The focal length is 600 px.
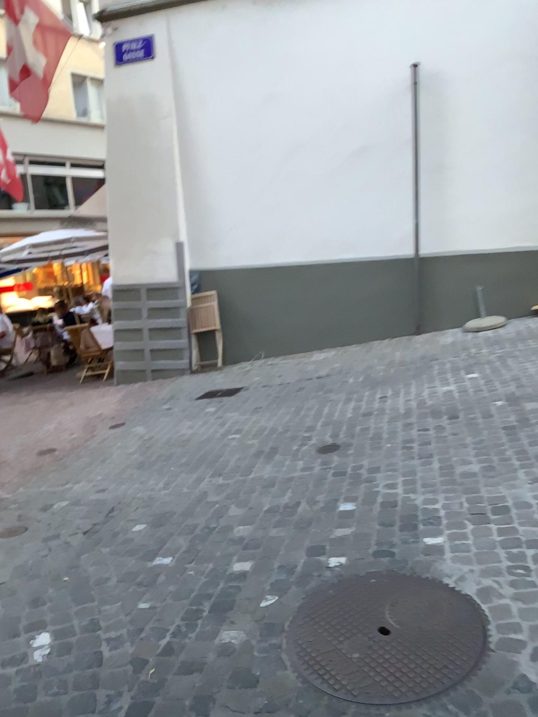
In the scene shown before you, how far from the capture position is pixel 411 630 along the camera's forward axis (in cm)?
209

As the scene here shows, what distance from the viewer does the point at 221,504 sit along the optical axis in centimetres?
344

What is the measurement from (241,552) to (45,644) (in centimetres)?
92

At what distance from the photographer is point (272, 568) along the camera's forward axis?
2643mm

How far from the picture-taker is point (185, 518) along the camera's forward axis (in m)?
3.32

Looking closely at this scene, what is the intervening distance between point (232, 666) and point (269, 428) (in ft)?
8.74

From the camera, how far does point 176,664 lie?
212cm

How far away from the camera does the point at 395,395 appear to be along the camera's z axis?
15.8 ft

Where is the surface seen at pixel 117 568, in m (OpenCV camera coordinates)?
(-0.71, 1.04, 2.84)

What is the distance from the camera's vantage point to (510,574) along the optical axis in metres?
2.30

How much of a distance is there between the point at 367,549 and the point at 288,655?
719mm

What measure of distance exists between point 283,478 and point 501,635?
1.80 meters

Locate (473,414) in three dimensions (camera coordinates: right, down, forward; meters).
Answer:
(1.38, 0.43, 4.02)

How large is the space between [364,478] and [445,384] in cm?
171

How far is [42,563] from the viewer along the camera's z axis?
3008 mm

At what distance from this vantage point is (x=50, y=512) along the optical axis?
375 cm

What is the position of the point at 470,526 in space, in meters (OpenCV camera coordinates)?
(0.91, 0.79, 2.68)
